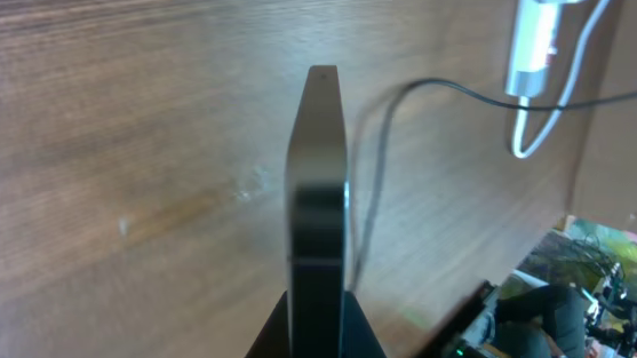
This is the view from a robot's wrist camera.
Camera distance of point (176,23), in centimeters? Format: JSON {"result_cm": 17.7}
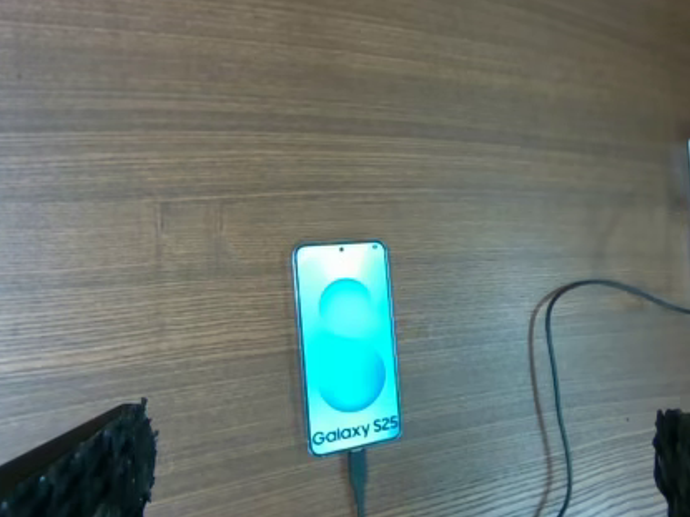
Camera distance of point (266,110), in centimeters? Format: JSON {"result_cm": 39.0}
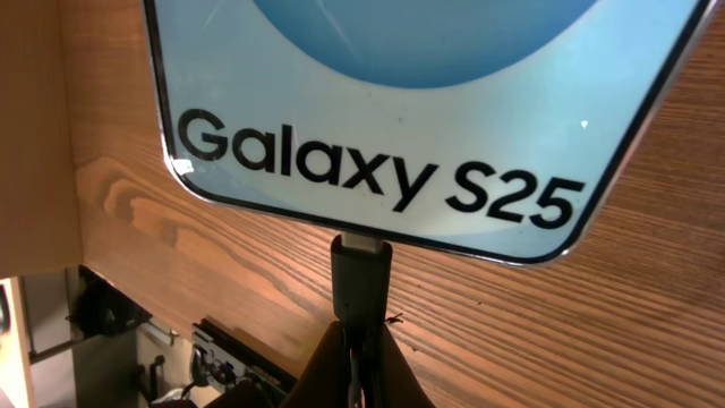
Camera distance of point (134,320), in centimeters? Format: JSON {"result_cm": 189.7}
